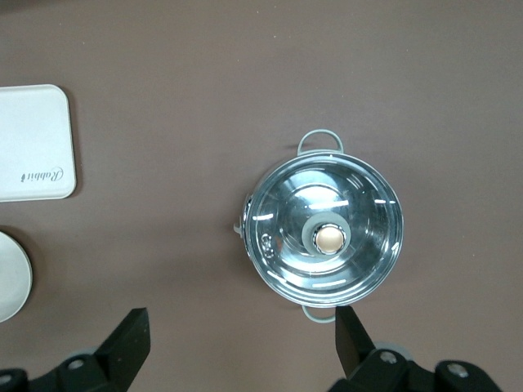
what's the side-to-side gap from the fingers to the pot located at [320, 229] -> Right: 9.2 cm
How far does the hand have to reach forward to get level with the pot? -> 27.2 cm
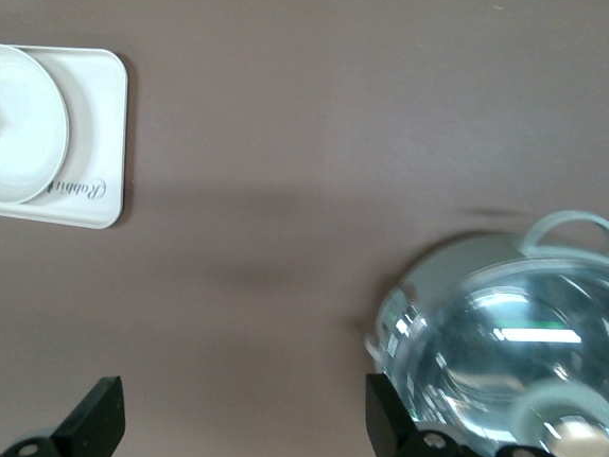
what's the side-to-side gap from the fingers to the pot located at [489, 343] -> Right: 23.5 cm
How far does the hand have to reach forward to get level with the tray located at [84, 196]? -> 38.0 cm
